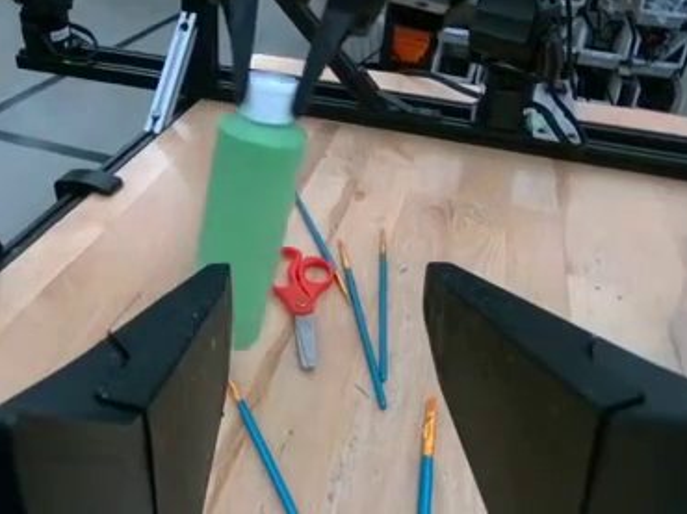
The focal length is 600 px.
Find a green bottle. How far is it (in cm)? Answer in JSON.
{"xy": [259, 151], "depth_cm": 30.7}
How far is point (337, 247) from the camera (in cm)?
50.5
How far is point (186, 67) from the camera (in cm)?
71.8
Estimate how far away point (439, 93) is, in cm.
76.1
